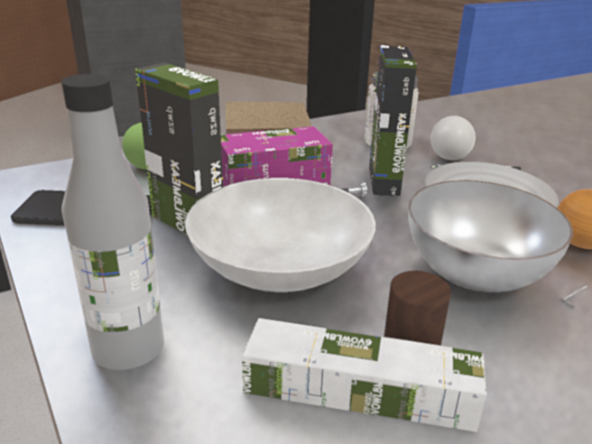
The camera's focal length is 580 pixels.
Quick one: depth of the ball at (x=453, y=137)? Tell me briefly.
Approximately 83.6 centimetres.
What's the camera depth reading for the cylinder at (x=417, y=308)? Tell me briefly.
Around 45.9 centimetres.
What's the depth to the box at (x=276, y=155)? Tell me briefly.
71.1 centimetres.
